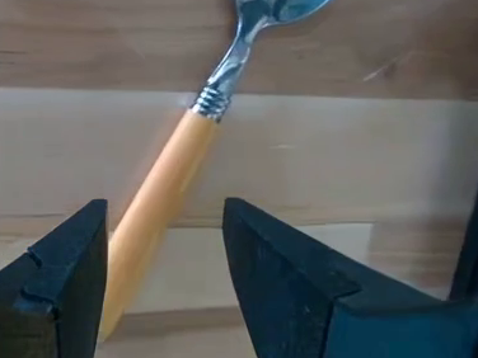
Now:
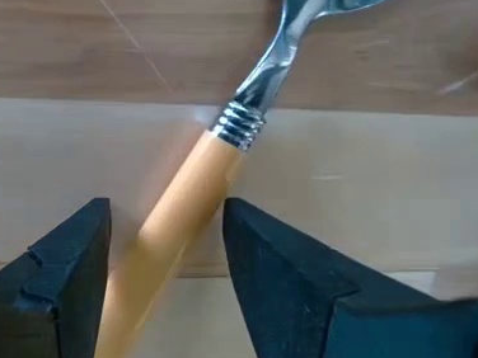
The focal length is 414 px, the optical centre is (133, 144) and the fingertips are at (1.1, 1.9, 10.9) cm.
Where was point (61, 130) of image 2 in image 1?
[80, 112]
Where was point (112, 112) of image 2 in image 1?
[117, 98]
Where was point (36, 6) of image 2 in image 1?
[62, 23]
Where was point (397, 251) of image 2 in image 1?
[342, 206]
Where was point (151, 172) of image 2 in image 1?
[147, 144]
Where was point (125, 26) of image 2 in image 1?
[126, 36]
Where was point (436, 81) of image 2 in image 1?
[358, 73]
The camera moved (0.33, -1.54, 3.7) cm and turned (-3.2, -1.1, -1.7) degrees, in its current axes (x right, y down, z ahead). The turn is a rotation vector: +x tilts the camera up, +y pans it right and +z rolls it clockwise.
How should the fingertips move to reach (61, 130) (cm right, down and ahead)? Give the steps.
Same point in image 1: (80, 112)
Lens distortion: small
Without the rotation = (80, 112) rotated by (3.2, 1.1, 1.7) degrees = (89, 87)
Parallax in y = 87 - 130 = -43 px
Pixels from centre = 87 - 144 = -57 px
Depth = (focal length * move down - pixels from centre * move ahead) / parallax = (414 * (-1.54) - (-57) * 3.7) / (-43) = (-637.56 - (-210.9)) / (-43) = -426.66 / (-43) = 9.9 cm
Right of the camera = (x - centre x) * depth / focal length = (61 - 133) * 9.9 / 414 = -1.7 cm
Down from the camera = (y - centre y) * depth / focal length = (130 - 144) * 9.9 / 414 = -0.3 cm
From the fingertips = (right, down, depth) - fingertips = (-1.7, -0.3, 9.9) - (1.1, 1.9, 10.9) = (-2.8, -2.2, -1.0) cm
Between the fingers? no
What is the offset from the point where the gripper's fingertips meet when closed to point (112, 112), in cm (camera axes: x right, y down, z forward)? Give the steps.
Same point in image 1: (117, 98)
Lens distortion: small
Without the rotation = (117, 98) rotated by (3.2, 1.1, 1.7) degrees = (127, 74)
Parallax in y = 74 - 112 = -38 px
Pixels from centre = 74 - 144 = -70 px
Depth = (focal length * move down - pixels from centre * move ahead) / parallax = (414 * (-1.54) - (-70) * 3.7) / (-38) = (-637.56 - (-259)) / (-38) = -378.56 / (-38) = 10.0 cm
Right of the camera = (x - centre x) * depth / focal length = (112 - 133) * 10.0 / 414 = -0.5 cm
Down from the camera = (y - centre y) * depth / focal length = (112 - 144) * 10.0 / 414 = -0.8 cm
From the fingertips = (right, down, depth) - fingertips = (-0.5, -0.8, 10.0) - (1.1, 1.9, 10.9) = (-1.6, -2.7, -0.9) cm
Between the fingers? no
